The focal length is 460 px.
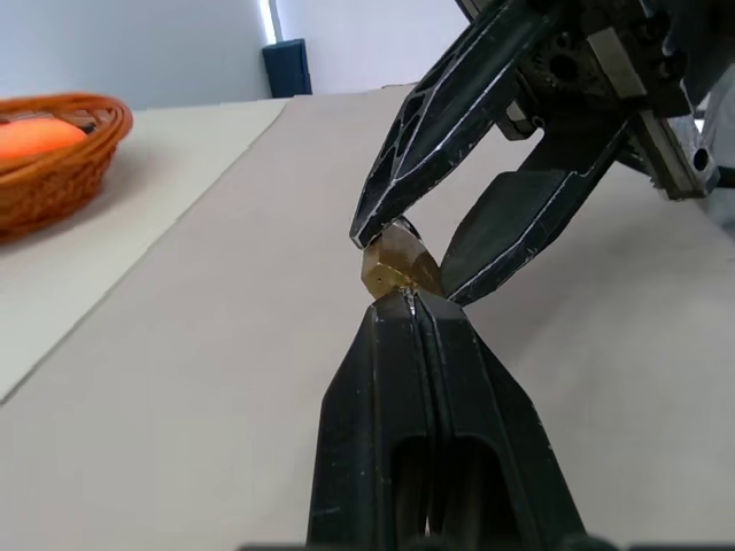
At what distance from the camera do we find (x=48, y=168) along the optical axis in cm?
32.9

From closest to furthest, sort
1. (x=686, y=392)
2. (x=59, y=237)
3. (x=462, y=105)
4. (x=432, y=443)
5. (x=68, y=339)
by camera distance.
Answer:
(x=432, y=443) → (x=462, y=105) → (x=686, y=392) → (x=68, y=339) → (x=59, y=237)

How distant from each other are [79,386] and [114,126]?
10.76 inches

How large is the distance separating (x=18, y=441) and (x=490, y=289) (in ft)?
0.670

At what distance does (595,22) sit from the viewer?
0.333ft

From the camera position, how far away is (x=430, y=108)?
98 millimetres

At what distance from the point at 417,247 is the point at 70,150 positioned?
34.3 cm

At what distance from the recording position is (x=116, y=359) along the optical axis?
22.5cm

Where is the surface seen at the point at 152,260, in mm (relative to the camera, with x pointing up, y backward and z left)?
(11, -300, 143)

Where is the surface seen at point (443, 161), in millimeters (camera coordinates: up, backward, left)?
(25, -98, -17)

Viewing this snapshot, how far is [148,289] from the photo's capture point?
0.896ft

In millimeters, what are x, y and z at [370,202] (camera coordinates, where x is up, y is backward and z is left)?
(17, -106, -1)

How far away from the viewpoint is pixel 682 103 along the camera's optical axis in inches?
4.24

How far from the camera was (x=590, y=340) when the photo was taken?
201mm

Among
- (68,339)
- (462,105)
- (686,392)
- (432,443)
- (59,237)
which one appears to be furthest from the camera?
(59,237)

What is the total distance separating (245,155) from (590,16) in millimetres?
394

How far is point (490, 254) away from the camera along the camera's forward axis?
0.108m

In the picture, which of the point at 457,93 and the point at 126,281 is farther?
the point at 126,281

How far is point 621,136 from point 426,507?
10.3cm

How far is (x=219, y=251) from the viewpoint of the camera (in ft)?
0.989

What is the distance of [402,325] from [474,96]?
2.16 inches

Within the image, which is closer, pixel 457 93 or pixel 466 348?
pixel 466 348
